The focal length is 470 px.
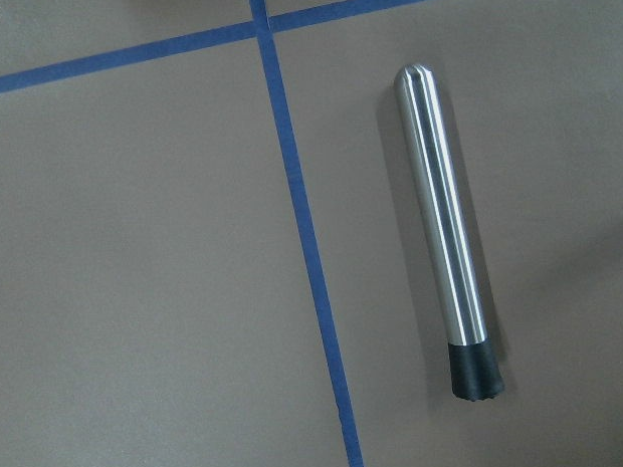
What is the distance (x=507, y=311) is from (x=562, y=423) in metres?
0.087

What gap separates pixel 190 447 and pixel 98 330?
0.325ft

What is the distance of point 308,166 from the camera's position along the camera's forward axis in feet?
0.969

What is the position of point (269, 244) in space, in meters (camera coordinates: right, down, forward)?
(-0.027, 0.007, 0.300)

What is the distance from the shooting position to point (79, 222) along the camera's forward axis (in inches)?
11.76

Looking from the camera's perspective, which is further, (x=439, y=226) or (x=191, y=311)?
(x=191, y=311)

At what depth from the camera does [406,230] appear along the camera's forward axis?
30.0cm

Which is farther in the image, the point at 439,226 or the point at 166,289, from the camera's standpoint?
the point at 166,289

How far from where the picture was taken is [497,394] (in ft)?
0.960

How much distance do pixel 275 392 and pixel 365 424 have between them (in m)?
0.064

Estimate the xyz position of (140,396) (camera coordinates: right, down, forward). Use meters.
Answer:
(-0.114, 0.108, 0.310)

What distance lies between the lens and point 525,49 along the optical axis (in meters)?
0.288

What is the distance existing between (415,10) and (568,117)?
0.117 m

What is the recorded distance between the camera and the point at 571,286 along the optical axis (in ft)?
0.996

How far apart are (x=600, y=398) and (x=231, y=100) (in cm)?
31.2

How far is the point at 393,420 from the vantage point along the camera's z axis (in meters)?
0.313

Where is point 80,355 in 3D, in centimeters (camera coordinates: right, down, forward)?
(-15.1, 8.0, 30.7)

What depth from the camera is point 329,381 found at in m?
0.310

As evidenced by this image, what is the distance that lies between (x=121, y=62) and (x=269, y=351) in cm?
20.4

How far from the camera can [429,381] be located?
1.017 feet
